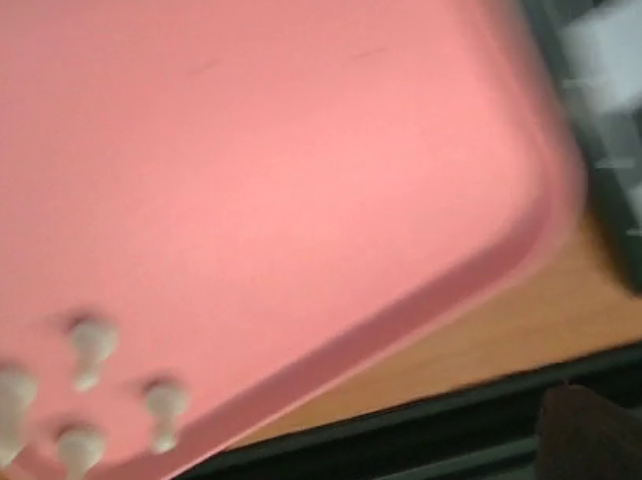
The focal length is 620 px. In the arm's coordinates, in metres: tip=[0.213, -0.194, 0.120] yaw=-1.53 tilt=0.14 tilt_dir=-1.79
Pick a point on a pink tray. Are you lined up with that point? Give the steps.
Pink tray: pixel (192, 83)
Spot straight below the gripper: (215, 156)
Gap right in the picture: about -0.006 m
Gap up in the picture: about 0.023 m
Picture right, in the arm's axes = (cos(yaw), sin(yaw)) = (cos(-1.53), sin(-1.53)) = (0.041, -0.999)
Picture up, in the arm's axes = (-sin(yaw), cos(yaw)) = (0.999, 0.041)
Move = gap right * picture right + gap up * picture up = -0.006 * (0.041, -0.999) + 0.023 * (0.999, 0.041) = (0.023, 0.007) m
New position = tip + move = (0.213, -0.194) + (0.023, 0.007) = (0.236, -0.187) m
Distance to move = sqrt(0.023^2 + 0.007^2) = 0.024 m
Lined up (within 0.02 m)? 0.024 >= 0.02, so no
